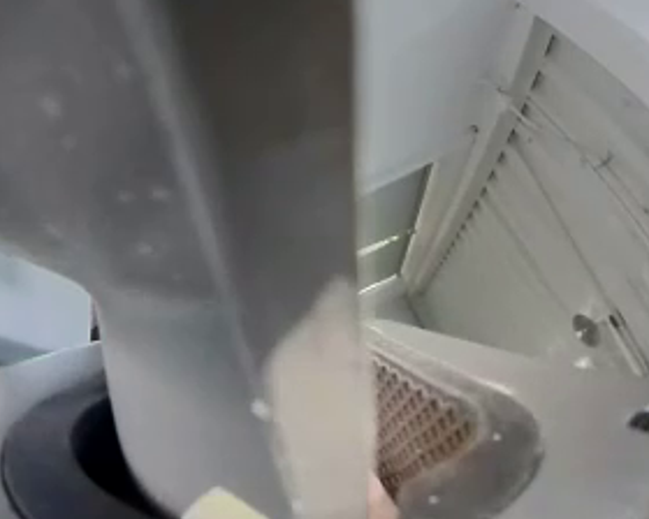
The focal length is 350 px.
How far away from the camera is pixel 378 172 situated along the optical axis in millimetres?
1981

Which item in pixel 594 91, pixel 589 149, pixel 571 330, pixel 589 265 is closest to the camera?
pixel 594 91

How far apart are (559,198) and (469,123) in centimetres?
70.2

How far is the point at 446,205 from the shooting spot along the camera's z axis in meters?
2.98

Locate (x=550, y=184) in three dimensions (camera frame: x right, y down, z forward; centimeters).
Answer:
(136.3, -38.0, 193.1)

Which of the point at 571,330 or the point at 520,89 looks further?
the point at 571,330

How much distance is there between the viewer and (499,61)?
148.6 cm

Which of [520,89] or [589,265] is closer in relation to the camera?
[520,89]

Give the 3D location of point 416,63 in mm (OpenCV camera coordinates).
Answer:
(408, -791, 1295)

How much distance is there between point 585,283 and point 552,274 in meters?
0.31

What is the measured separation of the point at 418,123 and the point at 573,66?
81.5 cm

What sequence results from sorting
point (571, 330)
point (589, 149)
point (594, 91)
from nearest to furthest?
point (594, 91) → point (589, 149) → point (571, 330)

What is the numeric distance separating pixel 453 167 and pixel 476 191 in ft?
1.33

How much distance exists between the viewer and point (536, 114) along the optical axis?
5.694ft

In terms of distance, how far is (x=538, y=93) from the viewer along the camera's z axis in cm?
162.4

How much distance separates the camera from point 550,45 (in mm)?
1363

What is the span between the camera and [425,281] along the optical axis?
508.8cm

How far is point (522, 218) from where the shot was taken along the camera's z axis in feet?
7.84

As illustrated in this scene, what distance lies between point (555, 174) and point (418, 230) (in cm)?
186.9

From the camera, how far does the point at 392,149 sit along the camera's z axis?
182.4 centimetres

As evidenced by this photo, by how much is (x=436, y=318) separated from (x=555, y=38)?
451.3 cm

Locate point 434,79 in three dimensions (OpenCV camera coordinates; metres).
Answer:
(0.530, -0.792, 1.441)
